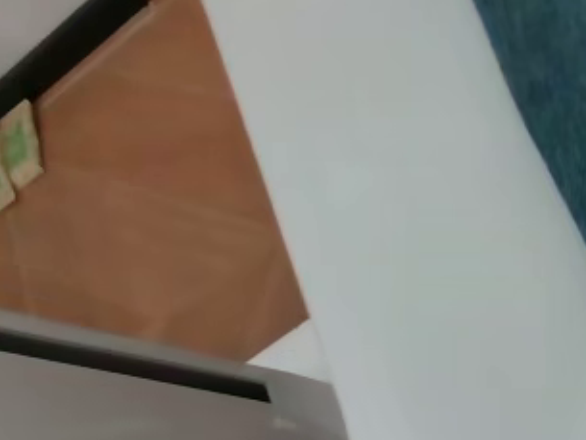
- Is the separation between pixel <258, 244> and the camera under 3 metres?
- Yep
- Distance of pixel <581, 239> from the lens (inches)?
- I'd estimate 9.8 inches.
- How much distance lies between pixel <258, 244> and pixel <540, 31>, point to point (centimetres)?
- It comes to 110.8 centimetres.
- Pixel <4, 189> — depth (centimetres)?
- Its depth is about 168.0 centimetres.
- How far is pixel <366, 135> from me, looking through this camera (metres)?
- Roughly 0.293 metres from the viewpoint.
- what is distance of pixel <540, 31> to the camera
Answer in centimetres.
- Somewhere near 26.5 centimetres.
